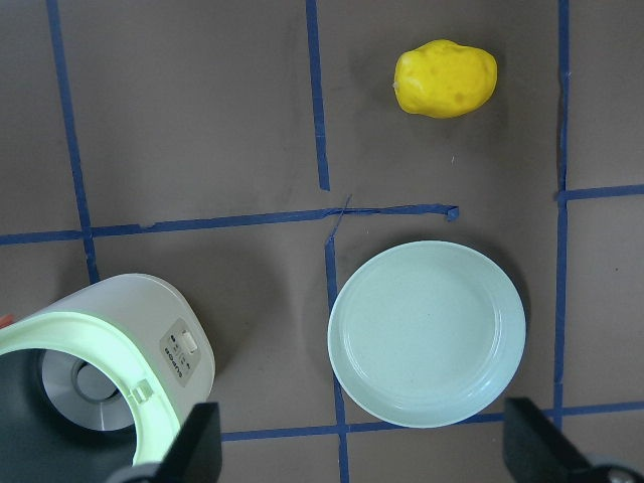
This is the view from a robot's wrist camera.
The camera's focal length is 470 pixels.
Prompt: How far does the spot at <181, 462> lie from the point of view of this shot?
Response: ~11 centimeters

Prompt: Can you estimate how far the spot at <344, 405> is from the spot at <190, 371>?
Response: ~19 centimeters

Prompt: Order the spot at <50, 318> and the spot at <359, 116> by distance to the camera: which is closest?
Response: The spot at <50, 318>

Prompt: Work out whether the spot at <190, 371> or the spot at <578, 416> is the more distant one.
Response: The spot at <578, 416>

Prompt: How much distance lies between the spot at <359, 116> and the spot at <50, 318>, point to point?
Response: ~31 centimeters

Prompt: what depth is the spot at <383, 418> at
Response: ~48 centimeters

Prompt: i need the depth for the spot at <344, 405>
Response: ~51 centimeters

